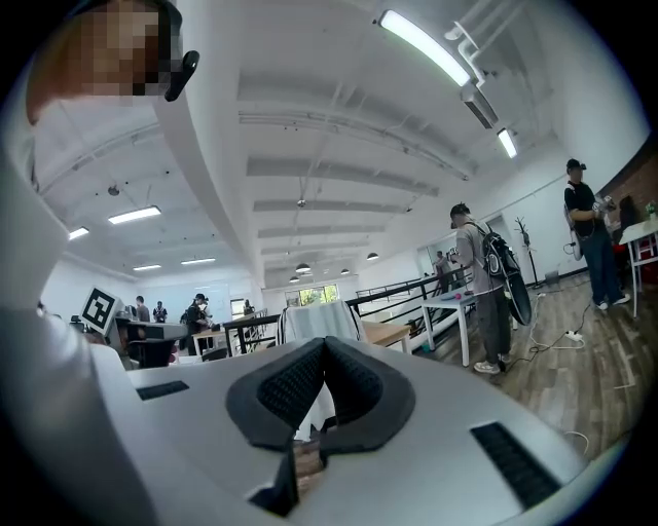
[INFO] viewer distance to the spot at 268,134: 6.5 ft
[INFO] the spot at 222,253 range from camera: 17.5 ft
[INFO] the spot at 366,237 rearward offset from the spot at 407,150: 15.6 ft
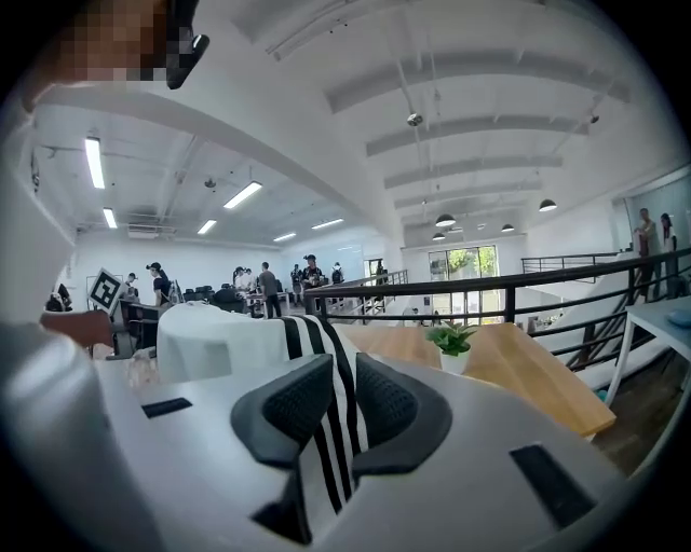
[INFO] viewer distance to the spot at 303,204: 17.6 ft
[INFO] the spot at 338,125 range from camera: 7.0 ft
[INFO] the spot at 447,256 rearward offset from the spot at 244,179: 7.3 ft
